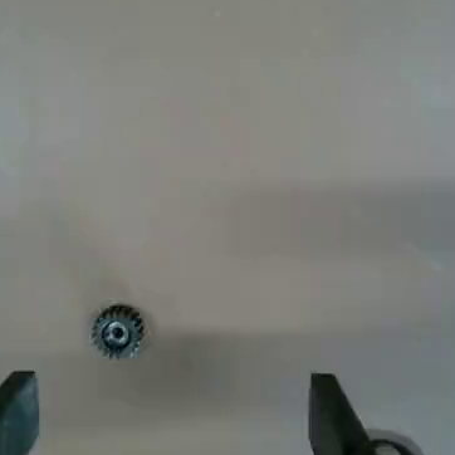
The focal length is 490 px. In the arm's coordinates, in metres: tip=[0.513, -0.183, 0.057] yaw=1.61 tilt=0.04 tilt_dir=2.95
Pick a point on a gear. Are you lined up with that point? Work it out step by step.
Gear: at (117, 333)
Spot straight below the gripper: (184, 326)
Offset right in the image ≈ -0.029 m
Offset up in the image ≈ -0.001 m
Image right, in the arm's axes = (cos(yaw), sin(yaw)) = (cos(1.61), sin(1.61)) = (-0.039, 0.999)
Image up, in the arm's axes = (-sin(yaw), cos(yaw)) = (-0.999, -0.039)
Move = offset right × image right + offset up × image up = -0.029 × (-0.039, 0.999) + (-0.001) × (-0.999, -0.039) = (0.002, -0.029) m
Goal = tip + move = (0.513, -0.183) + (0.002, -0.029) = (0.515, -0.212) m
Length of the move = √(0.002² + (-0.029)²) = 0.029 m
Lined up (within 0.02 m)? 0.029 ≥ 0.02, so no
